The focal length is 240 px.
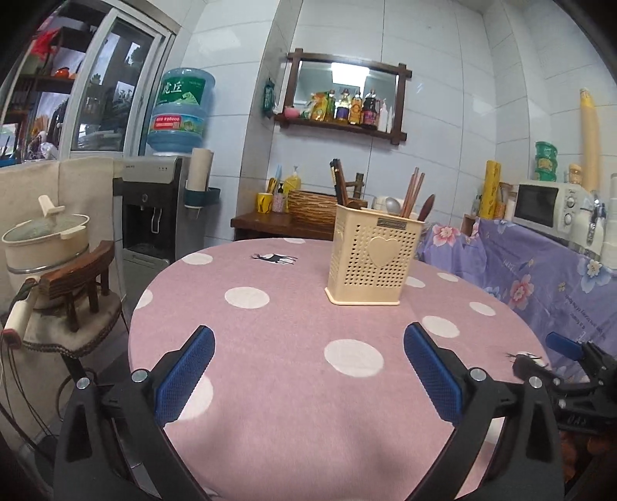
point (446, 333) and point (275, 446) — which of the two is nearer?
point (275, 446)

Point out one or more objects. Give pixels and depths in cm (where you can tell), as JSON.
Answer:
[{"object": "metal spoon", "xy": [393, 204], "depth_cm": 42.1}, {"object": "cream perforated utensil holder", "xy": [372, 258], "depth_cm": 36.7}, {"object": "small wooden chair", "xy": [73, 289]}, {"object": "round pink polka-dot table", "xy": [293, 385], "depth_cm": 20.9}, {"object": "water dispenser", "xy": [154, 209]}, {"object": "floral-covered counter", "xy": [540, 277]}]

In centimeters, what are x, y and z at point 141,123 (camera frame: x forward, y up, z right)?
(79.8, 66.1, -82.3)

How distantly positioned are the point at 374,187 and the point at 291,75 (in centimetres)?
90.1

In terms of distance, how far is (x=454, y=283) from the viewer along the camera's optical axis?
574mm

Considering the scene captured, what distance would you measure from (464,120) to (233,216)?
1573 mm

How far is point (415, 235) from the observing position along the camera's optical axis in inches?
14.47

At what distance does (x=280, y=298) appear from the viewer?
15.06 inches

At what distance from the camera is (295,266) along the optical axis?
1.762 feet

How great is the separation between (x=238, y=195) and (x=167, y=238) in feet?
1.276

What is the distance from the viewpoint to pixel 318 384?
8.43 inches

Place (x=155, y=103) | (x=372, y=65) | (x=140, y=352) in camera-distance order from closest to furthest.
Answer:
(x=140, y=352), (x=155, y=103), (x=372, y=65)

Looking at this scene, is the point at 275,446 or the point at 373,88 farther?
the point at 373,88

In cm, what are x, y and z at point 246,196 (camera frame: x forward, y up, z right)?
(113.5, 31.3, -31.7)

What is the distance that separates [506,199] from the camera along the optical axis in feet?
3.255

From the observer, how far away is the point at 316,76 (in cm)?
117.4

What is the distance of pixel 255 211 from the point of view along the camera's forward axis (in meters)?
1.266

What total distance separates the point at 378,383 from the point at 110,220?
114.0 centimetres
